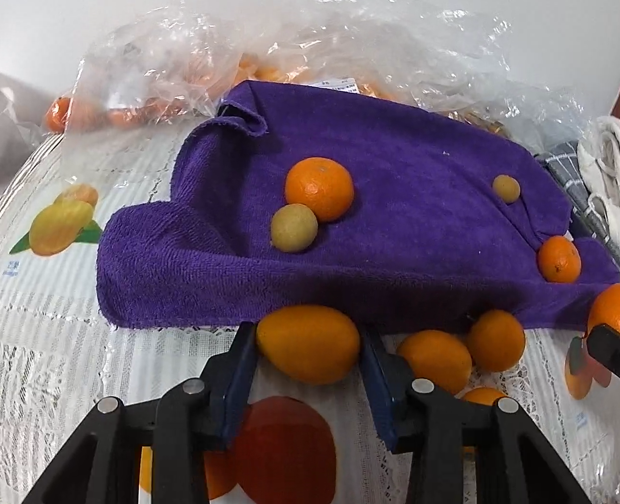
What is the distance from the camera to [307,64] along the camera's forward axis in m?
0.24

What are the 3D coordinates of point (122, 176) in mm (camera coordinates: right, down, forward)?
(-138, -56, 181)

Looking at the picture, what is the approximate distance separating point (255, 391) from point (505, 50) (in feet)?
1.33

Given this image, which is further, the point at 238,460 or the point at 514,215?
the point at 514,215

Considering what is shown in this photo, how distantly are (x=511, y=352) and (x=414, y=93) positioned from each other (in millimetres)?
259

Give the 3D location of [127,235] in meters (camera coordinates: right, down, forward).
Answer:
(-0.075, -0.007, 0.105)

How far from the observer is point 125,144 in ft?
0.68

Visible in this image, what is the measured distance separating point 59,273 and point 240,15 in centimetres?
32.4

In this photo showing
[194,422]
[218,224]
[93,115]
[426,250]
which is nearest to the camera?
[194,422]

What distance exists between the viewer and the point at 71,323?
0.362 ft

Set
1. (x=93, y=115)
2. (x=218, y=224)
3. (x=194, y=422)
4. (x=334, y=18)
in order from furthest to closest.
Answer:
(x=334, y=18), (x=93, y=115), (x=218, y=224), (x=194, y=422)

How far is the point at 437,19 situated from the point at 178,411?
0.38 metres

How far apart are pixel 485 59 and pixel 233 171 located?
321 mm

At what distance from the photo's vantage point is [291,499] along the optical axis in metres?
0.08

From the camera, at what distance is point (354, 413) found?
11.1cm

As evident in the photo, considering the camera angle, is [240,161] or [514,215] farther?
[514,215]

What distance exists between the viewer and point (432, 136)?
10.26 inches

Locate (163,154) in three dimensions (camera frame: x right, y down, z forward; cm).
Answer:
(-11.4, -7.6, 20.2)

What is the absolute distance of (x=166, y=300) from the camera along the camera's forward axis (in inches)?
4.35

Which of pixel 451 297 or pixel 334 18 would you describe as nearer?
pixel 451 297

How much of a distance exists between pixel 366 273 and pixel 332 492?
90 millimetres

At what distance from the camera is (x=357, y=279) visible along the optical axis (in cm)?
11.1

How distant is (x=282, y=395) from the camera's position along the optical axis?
0.368ft
